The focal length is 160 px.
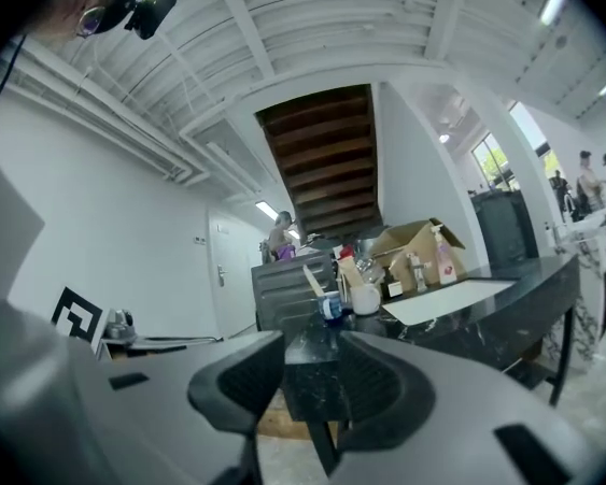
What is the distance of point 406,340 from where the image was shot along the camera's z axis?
0.783ft

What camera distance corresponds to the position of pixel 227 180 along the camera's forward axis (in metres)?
2.268

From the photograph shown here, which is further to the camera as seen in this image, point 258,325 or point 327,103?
point 327,103

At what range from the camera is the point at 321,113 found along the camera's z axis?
5.042ft

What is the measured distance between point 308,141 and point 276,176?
33.45 inches

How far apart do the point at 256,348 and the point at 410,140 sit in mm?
1817

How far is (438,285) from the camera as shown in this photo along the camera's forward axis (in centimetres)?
55.5

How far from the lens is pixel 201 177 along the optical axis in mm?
1900

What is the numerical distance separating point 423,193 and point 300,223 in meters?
1.753

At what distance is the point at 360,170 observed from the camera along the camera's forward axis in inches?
78.81

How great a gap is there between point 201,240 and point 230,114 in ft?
5.403

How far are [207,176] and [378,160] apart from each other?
2249 mm

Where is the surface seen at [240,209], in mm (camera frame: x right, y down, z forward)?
(-1277, -686, 3199)

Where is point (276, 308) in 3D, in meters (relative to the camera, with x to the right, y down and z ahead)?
(-0.161, 0.385, 0.908)

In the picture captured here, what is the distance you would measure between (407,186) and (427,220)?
43.19 inches

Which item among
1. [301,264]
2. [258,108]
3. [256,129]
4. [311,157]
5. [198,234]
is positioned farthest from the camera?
[198,234]

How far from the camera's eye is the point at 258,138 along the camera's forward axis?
1.685 metres

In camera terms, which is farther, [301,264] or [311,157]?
[311,157]

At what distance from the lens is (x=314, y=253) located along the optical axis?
35.90 inches

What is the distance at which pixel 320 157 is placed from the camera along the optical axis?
6.114 ft

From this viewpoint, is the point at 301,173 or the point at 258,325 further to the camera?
the point at 301,173

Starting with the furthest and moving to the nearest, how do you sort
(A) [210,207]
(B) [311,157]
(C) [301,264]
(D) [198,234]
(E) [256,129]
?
1. (A) [210,207]
2. (D) [198,234]
3. (B) [311,157]
4. (E) [256,129]
5. (C) [301,264]

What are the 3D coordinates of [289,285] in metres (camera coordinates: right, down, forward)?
(-0.082, 0.248, 0.914)
